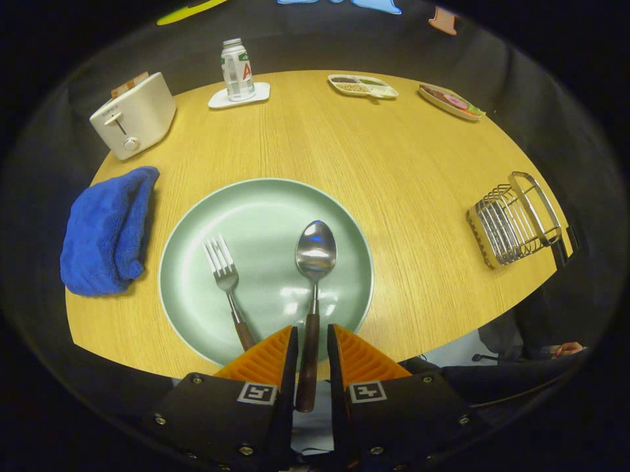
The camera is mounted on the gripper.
depth reading for the fork at (227, 282):
17.7 cm
pixel (292, 238) z distance from camera:
20.1 cm
the wooden table at (349, 144) depth:
28.4 cm
